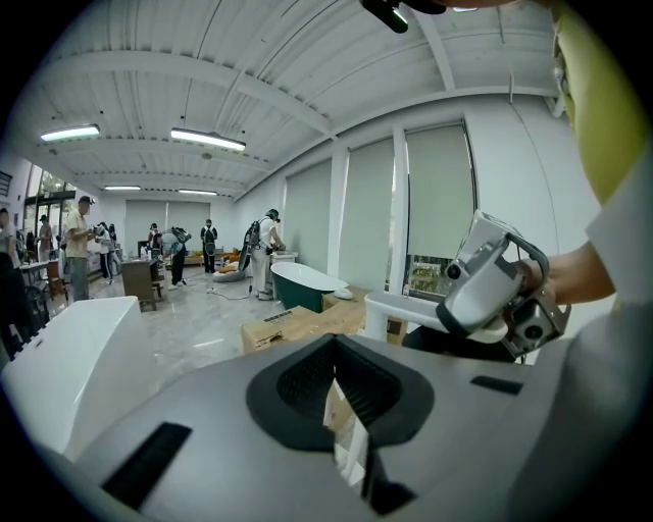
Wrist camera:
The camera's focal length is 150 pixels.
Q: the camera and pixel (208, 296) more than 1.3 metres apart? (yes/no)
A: yes
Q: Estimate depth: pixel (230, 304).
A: 2.21 metres
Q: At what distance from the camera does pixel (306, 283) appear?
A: 2.24 metres
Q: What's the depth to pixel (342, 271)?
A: 2.37 metres
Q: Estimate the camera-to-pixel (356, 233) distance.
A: 2.16 metres
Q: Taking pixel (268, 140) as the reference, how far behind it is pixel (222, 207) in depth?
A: 2.41 metres
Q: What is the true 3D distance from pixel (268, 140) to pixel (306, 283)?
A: 2.65 metres
